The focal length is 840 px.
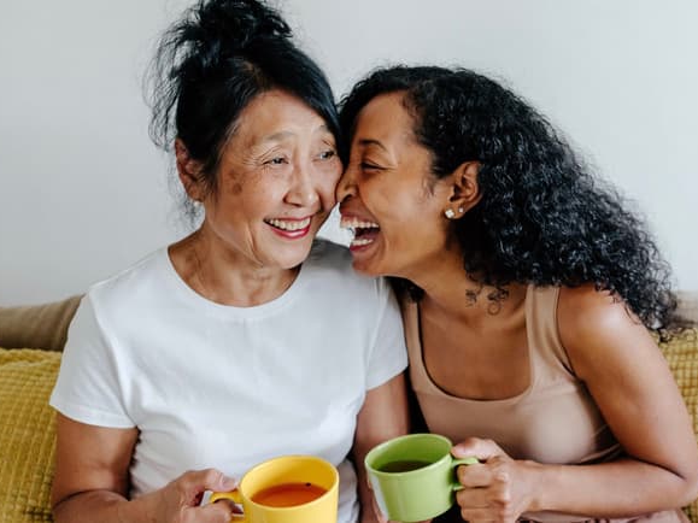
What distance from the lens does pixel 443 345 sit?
1493 mm

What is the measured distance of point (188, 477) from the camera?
1166 mm

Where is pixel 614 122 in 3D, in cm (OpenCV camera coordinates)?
(61, -32, 190)

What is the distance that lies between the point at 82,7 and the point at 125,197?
439mm

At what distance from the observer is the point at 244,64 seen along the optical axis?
1270 millimetres

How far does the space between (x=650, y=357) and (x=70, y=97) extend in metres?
1.41

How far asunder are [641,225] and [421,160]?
50 centimetres

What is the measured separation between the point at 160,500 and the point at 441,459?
0.40m

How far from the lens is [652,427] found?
4.32ft

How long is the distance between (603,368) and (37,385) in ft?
3.52

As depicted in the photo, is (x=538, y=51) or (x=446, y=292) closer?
(x=446, y=292)

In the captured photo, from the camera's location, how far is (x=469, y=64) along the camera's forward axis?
188 cm

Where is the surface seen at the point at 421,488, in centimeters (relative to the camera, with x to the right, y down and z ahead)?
(10, 30, 112)

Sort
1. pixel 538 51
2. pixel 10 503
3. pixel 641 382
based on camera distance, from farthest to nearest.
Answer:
pixel 538 51 → pixel 10 503 → pixel 641 382

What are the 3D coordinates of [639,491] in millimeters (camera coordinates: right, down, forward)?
(469, 371, 1330)

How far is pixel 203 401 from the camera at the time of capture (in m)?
1.38

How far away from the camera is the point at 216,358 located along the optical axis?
1.38 m

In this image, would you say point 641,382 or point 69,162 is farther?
point 69,162

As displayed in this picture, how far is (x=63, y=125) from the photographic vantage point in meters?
2.01

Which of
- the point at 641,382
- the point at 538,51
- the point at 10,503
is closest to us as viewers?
the point at 641,382

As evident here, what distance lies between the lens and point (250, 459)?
4.55 ft

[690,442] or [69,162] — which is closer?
[690,442]

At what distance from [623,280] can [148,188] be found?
1.18 m
